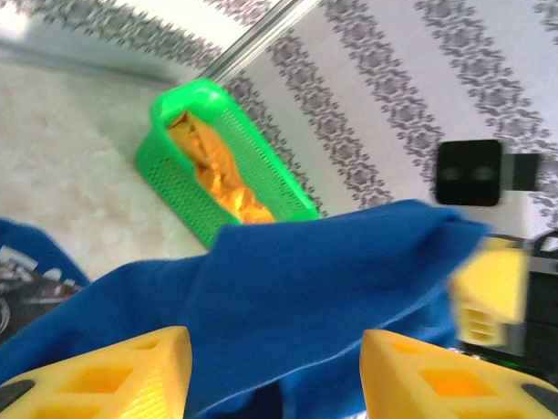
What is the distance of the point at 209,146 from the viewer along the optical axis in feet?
2.042

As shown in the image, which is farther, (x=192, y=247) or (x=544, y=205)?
(x=544, y=205)

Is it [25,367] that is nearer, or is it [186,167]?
[25,367]

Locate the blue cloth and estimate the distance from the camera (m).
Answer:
[306,277], 0.134 m

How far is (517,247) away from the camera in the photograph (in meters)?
0.166

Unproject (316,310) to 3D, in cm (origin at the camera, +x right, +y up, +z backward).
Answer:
(1.4, -3.7, -12.9)

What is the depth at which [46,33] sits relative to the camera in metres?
0.476

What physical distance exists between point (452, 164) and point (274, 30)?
60.9 cm

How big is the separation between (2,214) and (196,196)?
0.716 feet

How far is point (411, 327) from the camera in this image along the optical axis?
0.485 feet

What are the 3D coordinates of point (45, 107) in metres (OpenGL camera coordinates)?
(-0.291, 0.127, -0.439)

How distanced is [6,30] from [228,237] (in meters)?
0.495

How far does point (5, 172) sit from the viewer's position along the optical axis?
1.184 feet

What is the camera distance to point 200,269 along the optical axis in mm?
144

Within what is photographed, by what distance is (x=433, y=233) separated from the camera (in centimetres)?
14.3

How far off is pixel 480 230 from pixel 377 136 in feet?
1.929

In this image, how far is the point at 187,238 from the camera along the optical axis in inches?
21.04
